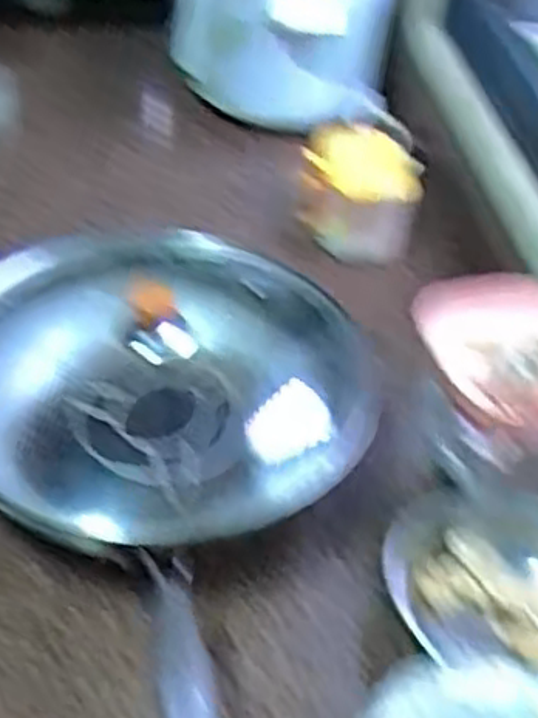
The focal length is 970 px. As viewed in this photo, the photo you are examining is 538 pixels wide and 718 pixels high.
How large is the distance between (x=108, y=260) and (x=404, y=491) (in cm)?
35.3

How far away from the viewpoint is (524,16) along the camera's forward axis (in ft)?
4.071

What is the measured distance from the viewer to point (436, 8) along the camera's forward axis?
1.377 metres

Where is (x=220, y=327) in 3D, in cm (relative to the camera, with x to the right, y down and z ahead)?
(-4.3, -2.8, 85.1)

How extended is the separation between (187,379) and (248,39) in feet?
1.580

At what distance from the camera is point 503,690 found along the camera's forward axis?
1.914ft

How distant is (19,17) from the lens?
1.392 meters

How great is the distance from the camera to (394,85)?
1.069 metres

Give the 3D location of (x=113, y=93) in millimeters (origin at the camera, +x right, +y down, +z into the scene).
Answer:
(-221, -378, 1379)

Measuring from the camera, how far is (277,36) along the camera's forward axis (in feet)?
3.488

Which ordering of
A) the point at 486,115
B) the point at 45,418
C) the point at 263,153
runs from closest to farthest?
the point at 45,418, the point at 486,115, the point at 263,153

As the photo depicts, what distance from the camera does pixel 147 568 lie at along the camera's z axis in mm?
624

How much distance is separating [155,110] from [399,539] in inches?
32.80

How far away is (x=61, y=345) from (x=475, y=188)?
0.475m

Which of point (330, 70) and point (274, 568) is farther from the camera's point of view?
point (330, 70)

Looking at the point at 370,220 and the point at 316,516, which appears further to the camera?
the point at 370,220

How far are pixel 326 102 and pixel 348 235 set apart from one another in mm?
240

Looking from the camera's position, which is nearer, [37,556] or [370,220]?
[37,556]

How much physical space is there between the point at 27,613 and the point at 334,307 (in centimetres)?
34.5

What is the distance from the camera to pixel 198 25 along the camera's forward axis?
115.5 cm

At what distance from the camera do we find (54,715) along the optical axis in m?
0.643

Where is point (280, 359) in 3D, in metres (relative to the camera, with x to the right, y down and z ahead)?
(0.010, 0.001, 0.841)

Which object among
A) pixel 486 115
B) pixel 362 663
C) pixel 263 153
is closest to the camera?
pixel 362 663
